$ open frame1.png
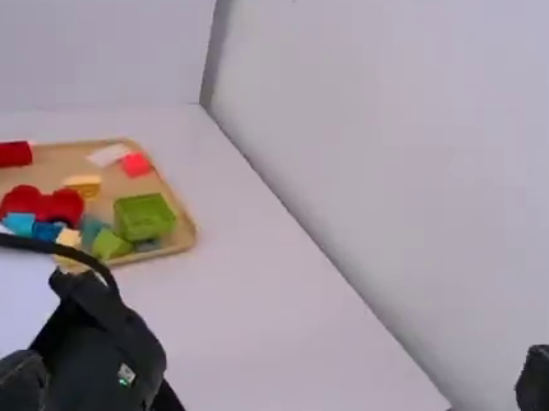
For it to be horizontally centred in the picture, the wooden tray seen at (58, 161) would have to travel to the right.
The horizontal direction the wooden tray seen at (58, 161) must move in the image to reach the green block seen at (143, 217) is right.
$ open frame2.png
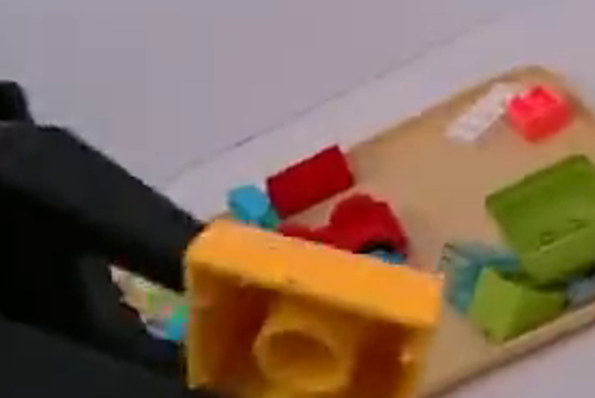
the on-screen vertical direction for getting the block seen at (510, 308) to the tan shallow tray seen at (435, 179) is up
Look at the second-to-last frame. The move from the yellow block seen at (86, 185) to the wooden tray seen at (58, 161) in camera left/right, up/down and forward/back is 7.0 centimeters left, 3.7 centimeters up and 7.0 centimeters forward.
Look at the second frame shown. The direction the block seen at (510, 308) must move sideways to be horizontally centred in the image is left.
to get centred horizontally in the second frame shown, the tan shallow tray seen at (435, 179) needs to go left.
